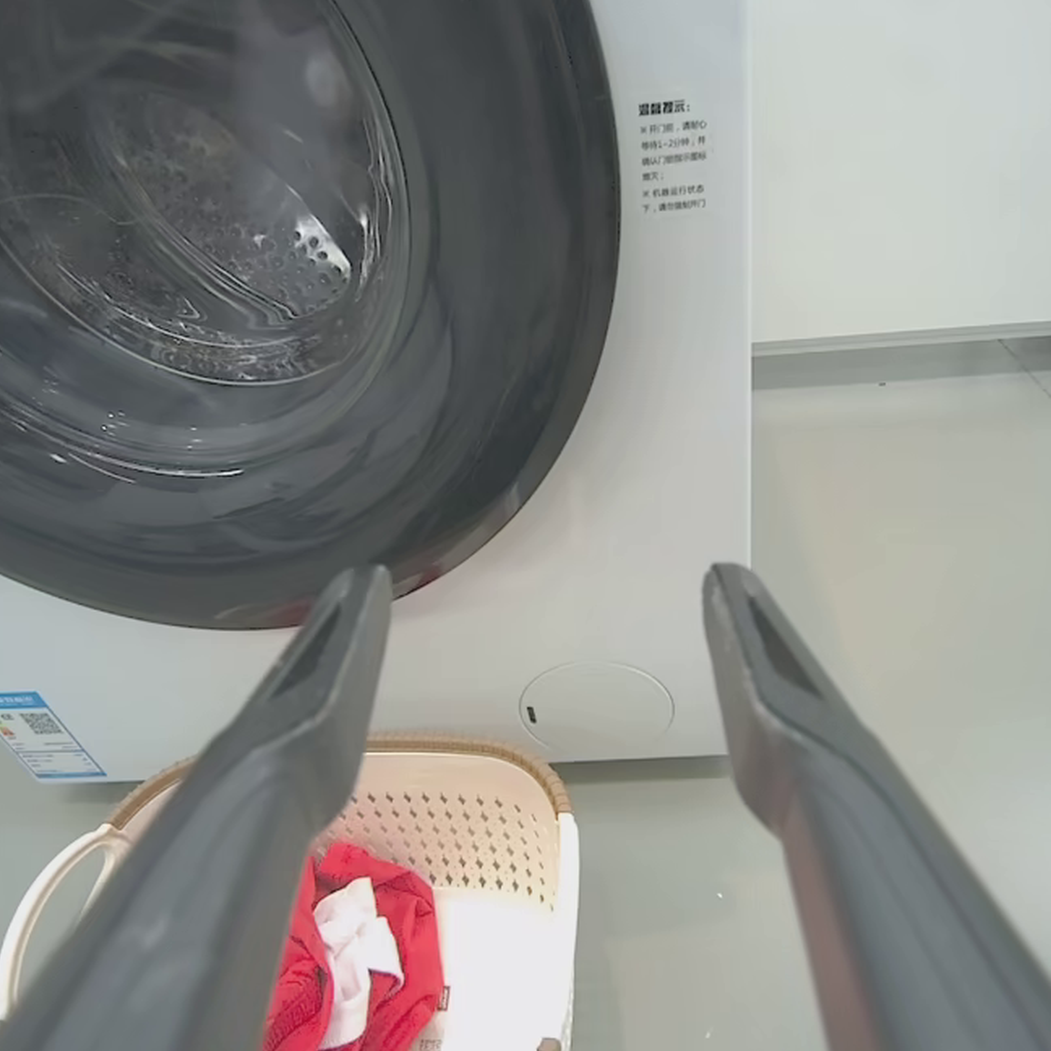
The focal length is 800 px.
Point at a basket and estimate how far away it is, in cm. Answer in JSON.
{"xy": [454, 808], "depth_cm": 51.9}
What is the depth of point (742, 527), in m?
0.469
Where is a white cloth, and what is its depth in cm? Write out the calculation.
Pixel: (354, 930)
Edge pixels: (354, 881), (362, 1034)
Apparent size = √((362 − 354)² + (1034 − 881)²) = 153 px
True size ≈ 8.7 cm
Distance from the camera = focal length × true size ÷ apparent size = 800 × 8.7 ÷ 153 = 45.5 cm
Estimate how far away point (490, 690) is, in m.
0.561
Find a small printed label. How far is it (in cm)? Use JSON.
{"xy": [672, 127], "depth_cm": 33.8}
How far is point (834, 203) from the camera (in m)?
0.909
